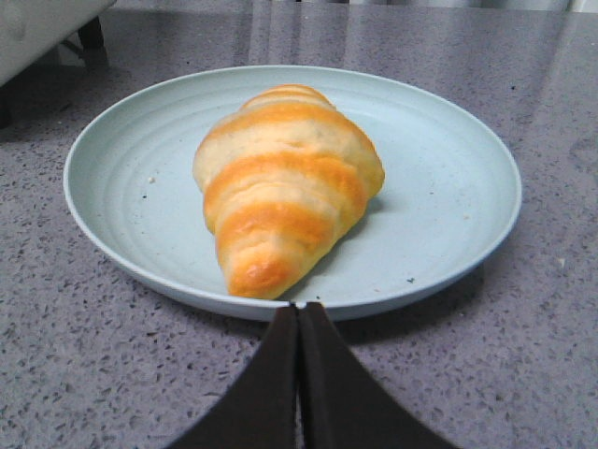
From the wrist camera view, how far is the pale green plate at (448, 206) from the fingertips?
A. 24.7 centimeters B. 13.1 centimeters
B. 13.1 centimeters
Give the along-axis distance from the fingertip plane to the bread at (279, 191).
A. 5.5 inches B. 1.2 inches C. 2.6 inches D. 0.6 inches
C. 2.6 inches
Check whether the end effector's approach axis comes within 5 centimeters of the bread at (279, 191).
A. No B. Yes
B. Yes
